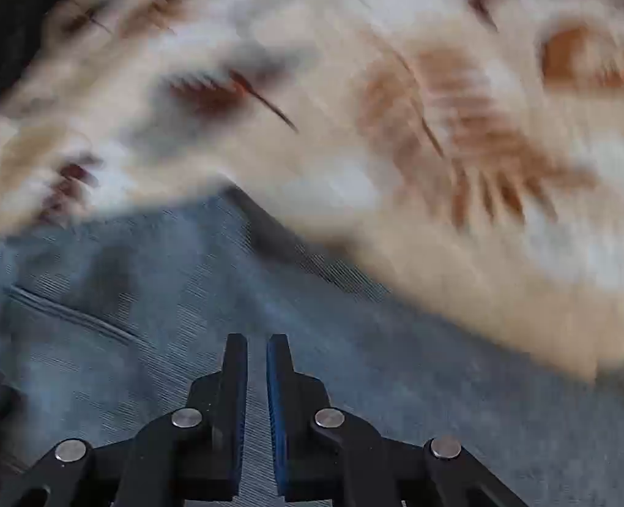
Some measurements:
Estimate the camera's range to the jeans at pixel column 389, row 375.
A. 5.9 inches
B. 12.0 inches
A
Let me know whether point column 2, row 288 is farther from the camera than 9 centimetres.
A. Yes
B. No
A
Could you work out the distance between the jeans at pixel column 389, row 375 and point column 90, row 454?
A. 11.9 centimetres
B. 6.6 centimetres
A
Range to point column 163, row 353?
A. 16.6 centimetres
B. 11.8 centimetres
A
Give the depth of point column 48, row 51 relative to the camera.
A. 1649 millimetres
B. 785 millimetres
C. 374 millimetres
C
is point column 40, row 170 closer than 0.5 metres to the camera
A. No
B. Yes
B
